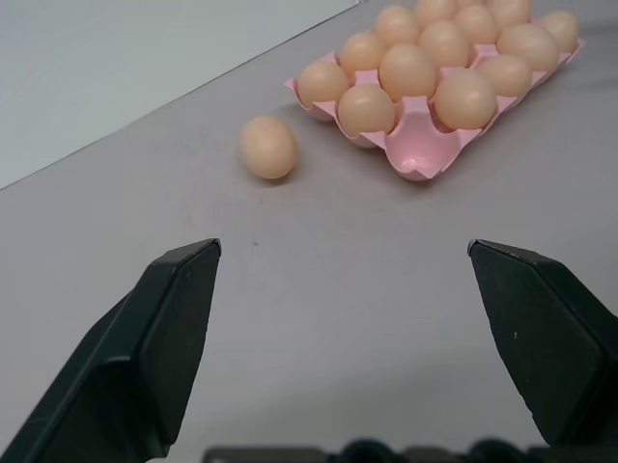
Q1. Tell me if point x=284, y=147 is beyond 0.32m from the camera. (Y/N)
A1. N

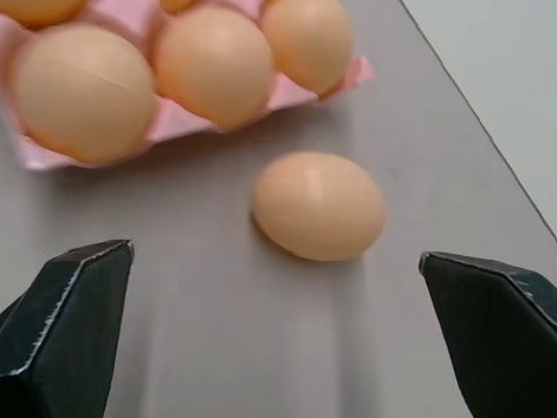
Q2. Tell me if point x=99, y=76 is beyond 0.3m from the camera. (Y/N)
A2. N

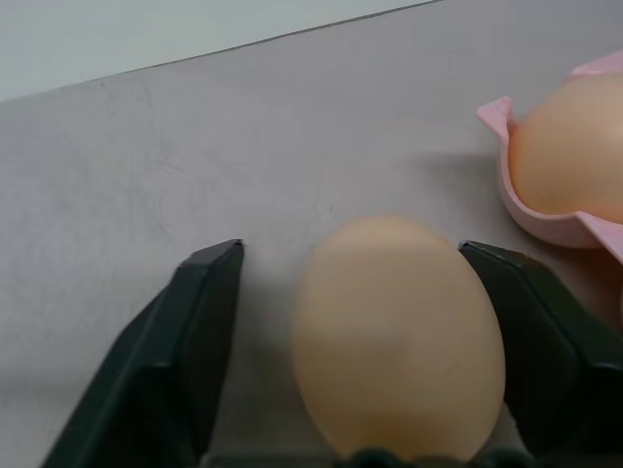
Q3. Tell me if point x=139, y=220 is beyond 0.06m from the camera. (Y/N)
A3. Y

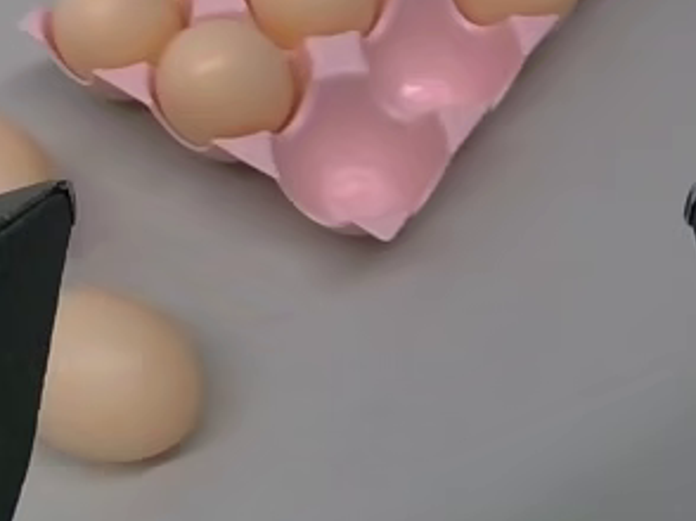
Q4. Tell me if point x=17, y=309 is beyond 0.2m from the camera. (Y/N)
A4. N

